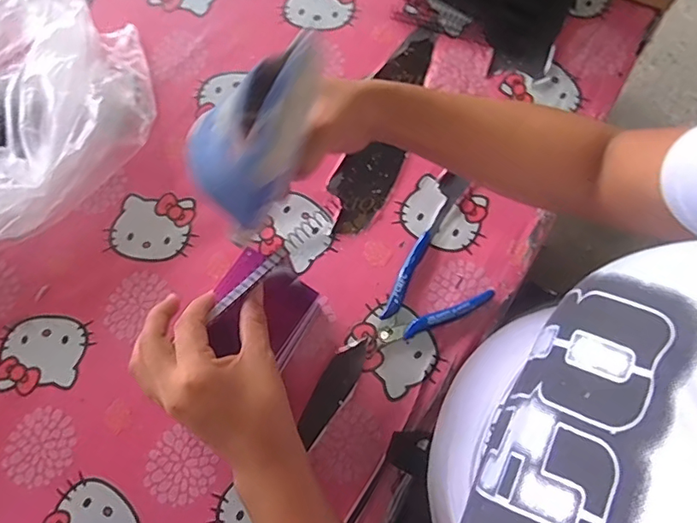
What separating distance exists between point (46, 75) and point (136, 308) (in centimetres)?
23.3

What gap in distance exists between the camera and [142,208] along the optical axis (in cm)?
52.5

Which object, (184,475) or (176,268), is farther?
(176,268)

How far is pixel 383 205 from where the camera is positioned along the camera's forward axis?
0.518 meters

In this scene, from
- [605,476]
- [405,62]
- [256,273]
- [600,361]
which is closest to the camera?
[605,476]

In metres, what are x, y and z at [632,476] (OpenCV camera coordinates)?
(0.112, 0.084, 0.201)

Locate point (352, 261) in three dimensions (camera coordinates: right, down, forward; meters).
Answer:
(0.004, 0.000, 0.504)

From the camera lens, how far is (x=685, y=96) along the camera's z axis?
153.0 centimetres

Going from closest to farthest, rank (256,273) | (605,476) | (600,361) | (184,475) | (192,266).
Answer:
(605,476)
(600,361)
(256,273)
(184,475)
(192,266)

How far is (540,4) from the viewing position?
1.825ft

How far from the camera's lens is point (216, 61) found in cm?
57.3

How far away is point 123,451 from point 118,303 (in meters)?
0.137

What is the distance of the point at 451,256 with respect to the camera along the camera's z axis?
501 millimetres

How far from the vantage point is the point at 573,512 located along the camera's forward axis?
0.211 metres

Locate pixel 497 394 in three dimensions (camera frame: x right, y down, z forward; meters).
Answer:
(0.101, 0.090, 0.347)

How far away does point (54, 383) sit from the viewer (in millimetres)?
476

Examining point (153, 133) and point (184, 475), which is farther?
point (153, 133)

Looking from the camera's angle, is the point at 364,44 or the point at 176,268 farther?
the point at 364,44

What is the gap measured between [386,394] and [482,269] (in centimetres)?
15.1

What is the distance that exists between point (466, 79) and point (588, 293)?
1.201 feet

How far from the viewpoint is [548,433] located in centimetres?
23.8

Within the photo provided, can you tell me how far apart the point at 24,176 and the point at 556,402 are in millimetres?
466

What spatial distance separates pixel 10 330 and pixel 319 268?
0.304m
